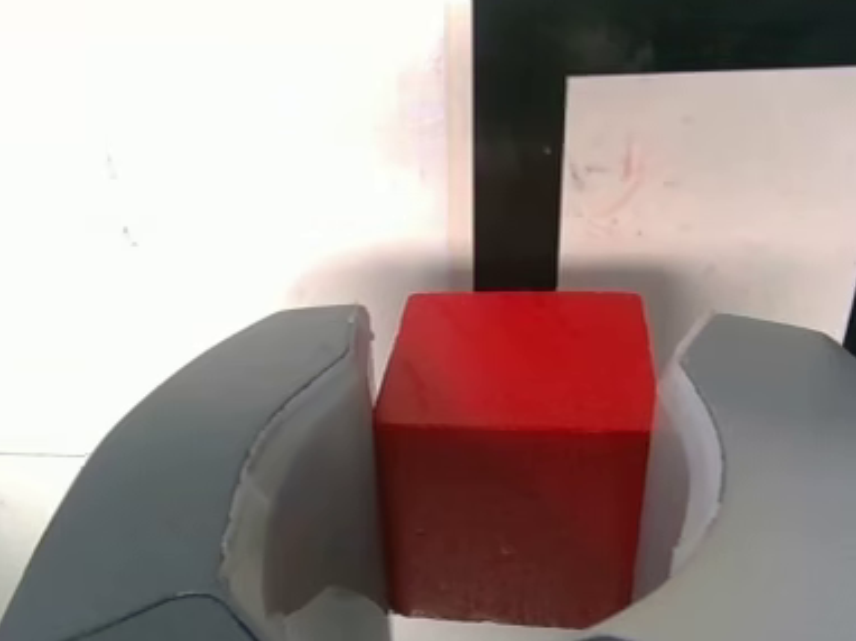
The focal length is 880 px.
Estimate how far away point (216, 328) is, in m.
0.206
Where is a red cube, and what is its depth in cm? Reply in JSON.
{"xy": [529, 516], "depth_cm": 12.4}
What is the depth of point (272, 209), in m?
0.189
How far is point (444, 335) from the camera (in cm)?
14.1
